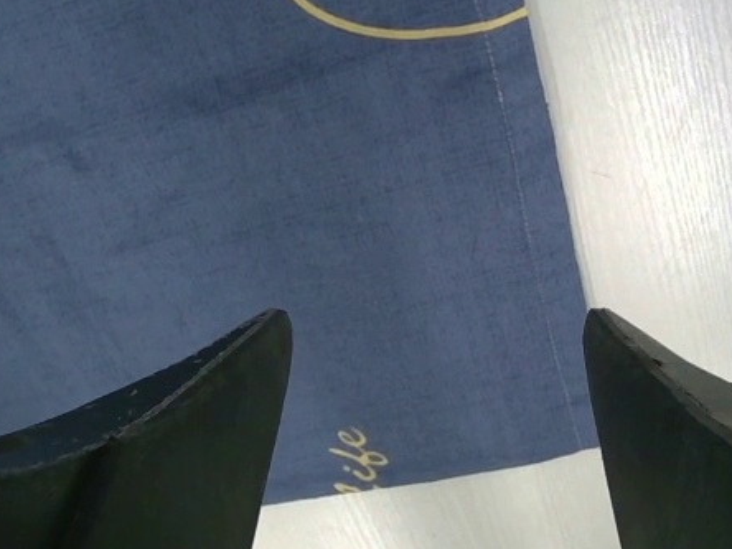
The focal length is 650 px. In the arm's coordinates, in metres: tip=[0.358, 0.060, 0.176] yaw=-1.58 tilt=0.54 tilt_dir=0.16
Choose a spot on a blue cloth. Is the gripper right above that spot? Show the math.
Blue cloth: pixel (167, 157)
Where the gripper would land: (472, 161)
Error right in the picture: about -0.145 m
Error up in the picture: about -0.003 m
Picture right, in the arm's axes = (cos(yaw), sin(yaw)) = (cos(-1.58), sin(-1.58)) = (-0.009, -1.000)
Picture up, in the arm's axes = (-sin(yaw), cos(yaw)) = (1.000, -0.009)
Move = error right * picture right + error up * picture up = -0.145 * (-0.009, -1.000) + (-0.003) * (1.000, -0.009) = (-0.002, 0.145) m
Target = tip + move = (0.358, 0.060) + (-0.002, 0.145) = (0.356, 0.205) m
Distance to move = sqrt((-0.002)^2 + 0.145^2) = 0.145 m
Lined up (within 0.02 m)? 0.145 >= 0.02, so no
